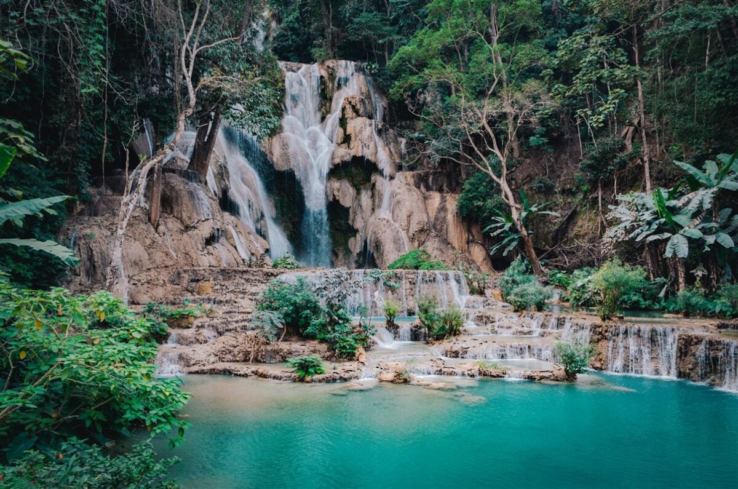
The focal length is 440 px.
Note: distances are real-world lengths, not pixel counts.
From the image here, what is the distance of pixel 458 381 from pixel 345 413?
2.81m

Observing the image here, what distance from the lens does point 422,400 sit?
24.1 ft

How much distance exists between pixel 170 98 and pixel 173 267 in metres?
6.42

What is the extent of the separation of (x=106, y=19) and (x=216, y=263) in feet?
26.2

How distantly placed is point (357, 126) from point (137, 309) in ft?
50.7

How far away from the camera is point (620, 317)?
38.8 ft

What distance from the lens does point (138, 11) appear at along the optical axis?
13.4 m

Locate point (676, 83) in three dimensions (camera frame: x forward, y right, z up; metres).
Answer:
(15.13, 10.64, 5.57)

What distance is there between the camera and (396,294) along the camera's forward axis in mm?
16125

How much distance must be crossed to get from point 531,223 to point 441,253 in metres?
4.69

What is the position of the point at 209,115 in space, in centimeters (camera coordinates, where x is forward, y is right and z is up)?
(1659, -605, 487)

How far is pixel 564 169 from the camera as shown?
2267 centimetres

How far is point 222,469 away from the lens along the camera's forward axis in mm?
4934

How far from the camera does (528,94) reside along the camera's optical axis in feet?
65.4

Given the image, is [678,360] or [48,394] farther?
[678,360]

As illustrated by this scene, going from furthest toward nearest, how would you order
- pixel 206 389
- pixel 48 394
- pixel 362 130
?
pixel 362 130, pixel 206 389, pixel 48 394

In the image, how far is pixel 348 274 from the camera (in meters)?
12.6

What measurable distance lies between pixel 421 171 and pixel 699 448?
768 inches

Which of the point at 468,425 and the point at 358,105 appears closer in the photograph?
the point at 468,425

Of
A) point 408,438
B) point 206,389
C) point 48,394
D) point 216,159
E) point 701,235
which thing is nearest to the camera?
point 48,394

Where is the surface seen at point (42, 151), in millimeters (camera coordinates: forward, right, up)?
(12758, -9505, 2705)

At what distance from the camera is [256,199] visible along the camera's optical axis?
67.4ft

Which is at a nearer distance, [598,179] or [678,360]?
[678,360]
